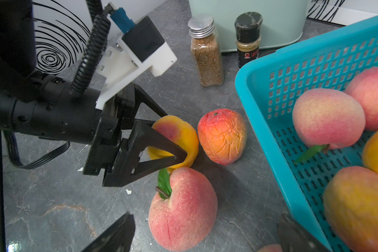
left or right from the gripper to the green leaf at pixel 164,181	left
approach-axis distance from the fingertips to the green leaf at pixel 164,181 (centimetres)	7.1
